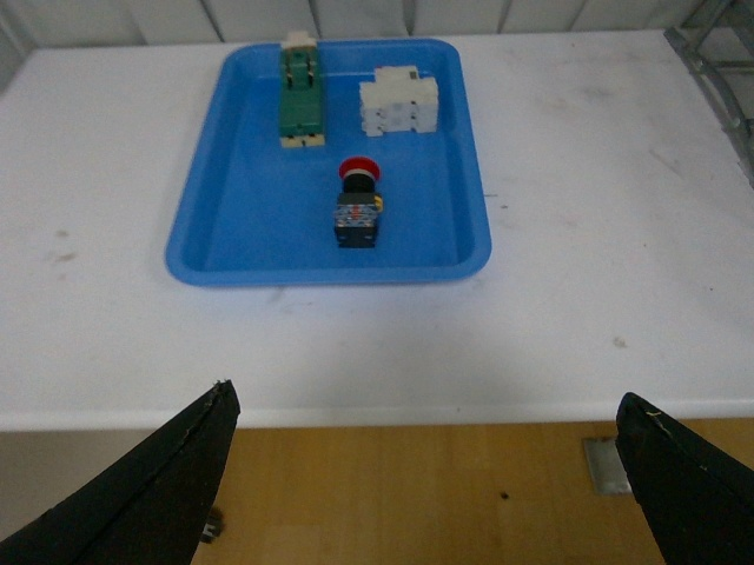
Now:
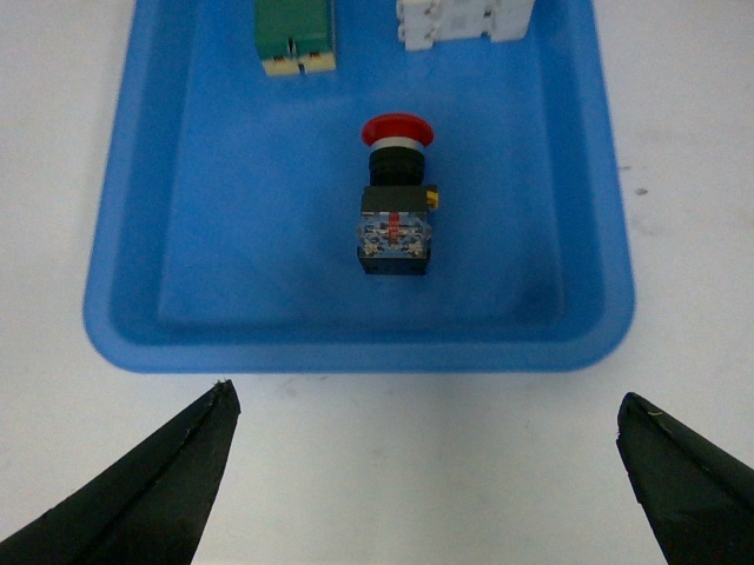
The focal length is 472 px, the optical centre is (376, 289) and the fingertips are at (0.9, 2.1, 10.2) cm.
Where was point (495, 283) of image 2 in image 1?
[417, 251]
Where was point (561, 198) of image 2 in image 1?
[455, 206]
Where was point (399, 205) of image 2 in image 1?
[359, 201]
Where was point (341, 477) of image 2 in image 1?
[319, 358]
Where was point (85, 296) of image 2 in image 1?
[168, 243]
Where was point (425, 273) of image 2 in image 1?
[375, 245]
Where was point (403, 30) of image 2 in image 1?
[365, 124]
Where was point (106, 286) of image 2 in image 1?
[181, 240]
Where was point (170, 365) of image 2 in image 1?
[216, 280]
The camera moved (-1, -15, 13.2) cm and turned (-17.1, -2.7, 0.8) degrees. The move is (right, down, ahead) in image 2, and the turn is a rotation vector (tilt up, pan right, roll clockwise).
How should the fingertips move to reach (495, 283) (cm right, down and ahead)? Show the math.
In image 1: (417, 251)
Lens distortion: small
Without the rotation = (417, 251) rotated by (17.1, 2.7, -0.8) degrees = (442, 100)
Parallax in y = 100 - 283 = -183 px
Pixels from centre = 100 - 289 = -189 px
Depth = (focal length × move down - pixels from centre × move ahead) / parallax = (472 × (-15) - (-189) × 13.2) / (-183) = (-7080 - (-2494.8)) / (-183) = -4585.2 / (-183) = 25.1 cm
Right of the camera = (x - centre x) × depth / focal length = (495 - 376) × 25.1 / 472 = 6.3 cm
Down from the camera = (y - centre y) × depth / focal length = (283 - 289) × 25.1 / 472 = -0.3 cm
From the fingertips = (right, down, depth) - fingertips = (6.3, -0.3, 25.1) - (0.9, 2.1, 10.2) = (5.4, -2.4, 14.9) cm
Between the fingers? no
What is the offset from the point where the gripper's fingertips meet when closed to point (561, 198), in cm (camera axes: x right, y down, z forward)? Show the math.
In image 1: (455, 206)
Lens distortion: small
Without the rotation = (455, 206) rotated by (17.1, 2.7, -0.8) degrees = (486, 45)
Parallax in y = 45 - 198 = -153 px
Pixels from centre = 45 - 289 = -244 px
Depth = (focal length × move down - pixels from centre × move ahead) / parallax = (472 × (-15) - (-244) × 13.2) / (-153) = (-7080 - (-3220.8)) / (-153) = -3859.2 / (-153) = 25.2 cm
Right of the camera = (x - centre x) × depth / focal length = (561 - 376) × 25.2 / 472 = 9.9 cm
Down from the camera = (y - centre y) × depth / focal length = (198 - 289) × 25.2 / 472 = -4.9 cm
From the fingertips = (right, down, depth) - fingertips = (9.9, -4.9, 25.2) - (0.9, 2.1, 10.2) = (9.0, -7.0, 15.0) cm
Between the fingers? no
